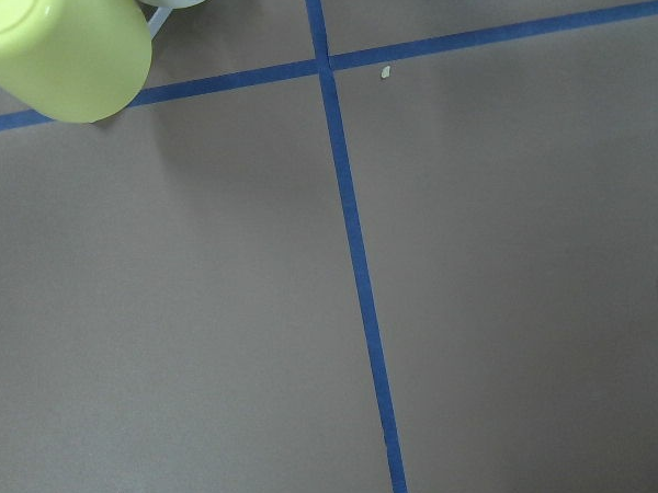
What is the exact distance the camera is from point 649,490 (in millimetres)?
360

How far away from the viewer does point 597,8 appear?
1.111 feet

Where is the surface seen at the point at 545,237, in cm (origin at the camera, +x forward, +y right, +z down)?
(34.6, 14.7, -0.6)

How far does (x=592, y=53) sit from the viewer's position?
340 millimetres

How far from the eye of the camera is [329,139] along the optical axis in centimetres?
33.7

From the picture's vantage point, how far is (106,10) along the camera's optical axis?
21.0cm

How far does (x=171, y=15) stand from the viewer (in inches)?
12.94

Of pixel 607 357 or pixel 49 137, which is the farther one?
pixel 607 357

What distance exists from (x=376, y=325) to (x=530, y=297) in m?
0.107

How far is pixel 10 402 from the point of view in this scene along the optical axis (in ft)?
1.112

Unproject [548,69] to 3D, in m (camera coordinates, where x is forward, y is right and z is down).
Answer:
(0.340, 0.145, -0.117)

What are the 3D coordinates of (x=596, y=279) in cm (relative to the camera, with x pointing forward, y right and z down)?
(34.9, 18.3, 2.3)

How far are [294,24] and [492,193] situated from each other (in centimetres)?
17.1

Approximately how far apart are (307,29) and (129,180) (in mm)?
152

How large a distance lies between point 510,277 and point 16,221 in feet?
1.082

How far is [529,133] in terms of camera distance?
34.2cm

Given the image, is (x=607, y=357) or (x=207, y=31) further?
(x=607, y=357)

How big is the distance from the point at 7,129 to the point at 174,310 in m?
0.159

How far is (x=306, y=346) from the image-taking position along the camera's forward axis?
345 millimetres

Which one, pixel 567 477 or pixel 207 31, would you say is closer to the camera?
pixel 207 31

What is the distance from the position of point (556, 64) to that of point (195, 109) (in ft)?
0.785
